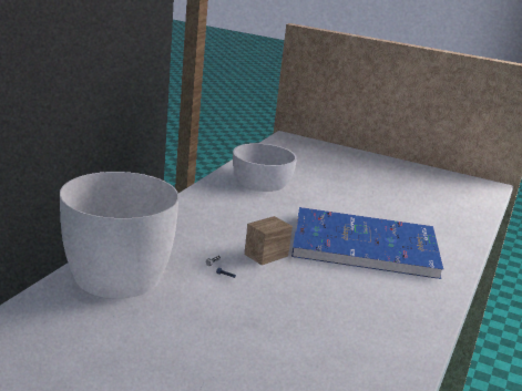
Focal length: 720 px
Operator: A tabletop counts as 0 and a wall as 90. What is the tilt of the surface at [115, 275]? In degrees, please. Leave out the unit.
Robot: 78
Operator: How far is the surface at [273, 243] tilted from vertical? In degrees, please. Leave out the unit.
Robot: 0
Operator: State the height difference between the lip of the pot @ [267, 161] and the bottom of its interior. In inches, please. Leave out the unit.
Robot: 2.0
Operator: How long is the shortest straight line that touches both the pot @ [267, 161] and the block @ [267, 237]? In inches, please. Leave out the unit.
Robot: 7.7
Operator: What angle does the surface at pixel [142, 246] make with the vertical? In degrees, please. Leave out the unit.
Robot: 4
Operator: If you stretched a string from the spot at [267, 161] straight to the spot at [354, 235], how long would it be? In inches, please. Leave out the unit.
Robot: 11.9
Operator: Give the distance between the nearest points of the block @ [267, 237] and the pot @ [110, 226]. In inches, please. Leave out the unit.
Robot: 4.8
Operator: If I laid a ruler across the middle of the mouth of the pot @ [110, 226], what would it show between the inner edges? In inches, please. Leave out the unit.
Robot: 5.7
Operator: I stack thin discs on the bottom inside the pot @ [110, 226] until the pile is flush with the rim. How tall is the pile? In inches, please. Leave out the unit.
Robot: 4.4
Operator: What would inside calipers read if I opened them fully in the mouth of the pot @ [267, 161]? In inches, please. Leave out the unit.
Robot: 4.2
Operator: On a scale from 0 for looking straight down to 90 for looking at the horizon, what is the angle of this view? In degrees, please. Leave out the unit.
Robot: 67
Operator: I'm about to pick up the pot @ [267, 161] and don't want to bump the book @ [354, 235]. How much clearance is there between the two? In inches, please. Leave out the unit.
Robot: 3.6
